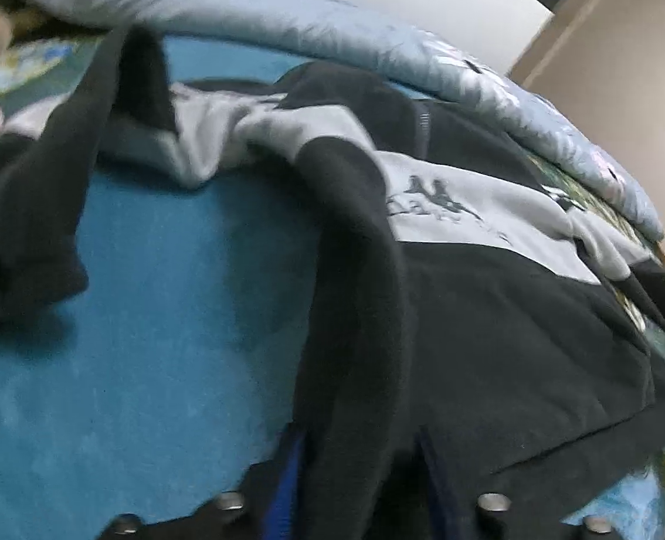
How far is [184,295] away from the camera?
0.161 metres

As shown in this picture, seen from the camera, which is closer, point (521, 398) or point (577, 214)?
point (521, 398)

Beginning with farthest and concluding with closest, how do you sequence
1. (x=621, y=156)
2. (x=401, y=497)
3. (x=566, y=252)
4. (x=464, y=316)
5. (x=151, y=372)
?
(x=621, y=156) > (x=566, y=252) > (x=464, y=316) > (x=151, y=372) > (x=401, y=497)

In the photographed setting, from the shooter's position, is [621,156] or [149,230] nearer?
[149,230]

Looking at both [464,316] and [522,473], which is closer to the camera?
[522,473]

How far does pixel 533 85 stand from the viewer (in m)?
2.843

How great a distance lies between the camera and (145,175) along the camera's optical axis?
20.4 cm

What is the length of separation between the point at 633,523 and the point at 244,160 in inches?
15.87

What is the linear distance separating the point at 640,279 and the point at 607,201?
424 mm

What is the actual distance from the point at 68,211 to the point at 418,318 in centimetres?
16.8

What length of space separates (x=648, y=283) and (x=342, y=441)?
1.891 ft

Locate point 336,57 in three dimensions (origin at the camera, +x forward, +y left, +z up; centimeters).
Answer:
(49.1, 0.0, 33.5)

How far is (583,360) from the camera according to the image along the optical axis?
0.202 metres

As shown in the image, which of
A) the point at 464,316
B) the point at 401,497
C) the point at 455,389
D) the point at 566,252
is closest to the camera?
the point at 401,497

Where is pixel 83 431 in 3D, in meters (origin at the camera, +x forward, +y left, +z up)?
(0.104, 0.098, -0.056)

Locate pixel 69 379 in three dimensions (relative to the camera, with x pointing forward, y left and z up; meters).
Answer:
(0.114, 0.110, -0.038)

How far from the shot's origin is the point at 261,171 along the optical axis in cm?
23.6

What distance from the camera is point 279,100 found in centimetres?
25.5

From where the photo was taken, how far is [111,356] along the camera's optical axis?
0.421 ft

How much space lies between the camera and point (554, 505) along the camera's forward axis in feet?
0.435

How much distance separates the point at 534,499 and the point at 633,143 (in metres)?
2.881

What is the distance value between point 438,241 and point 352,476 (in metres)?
0.183

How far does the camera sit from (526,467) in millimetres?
144
